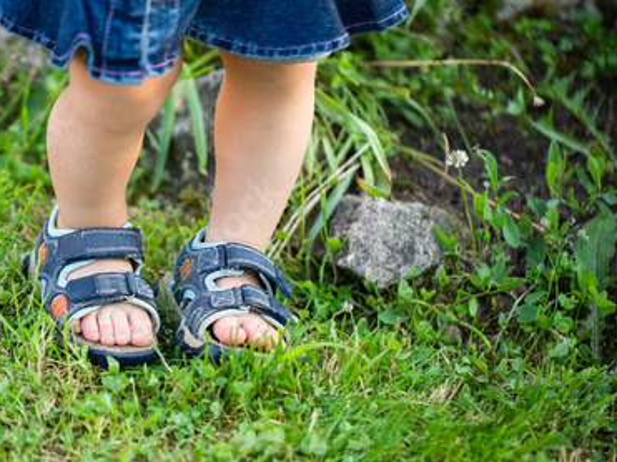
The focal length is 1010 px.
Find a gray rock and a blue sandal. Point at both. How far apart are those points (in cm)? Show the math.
Gray rock: pixel (389, 238), depth ≈ 72.7 cm
Blue sandal: pixel (93, 286), depth ≈ 62.8 cm
Gap across the image ≈ 20.4 cm
Depth gap = 72.7 − 62.8 = 9.9 cm
Total distance = √(gap across the image² + depth gap²) = √(20.4² + 9.9²) = 22.7 cm
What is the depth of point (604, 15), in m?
0.982
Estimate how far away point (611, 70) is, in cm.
91.9
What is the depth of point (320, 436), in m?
0.585
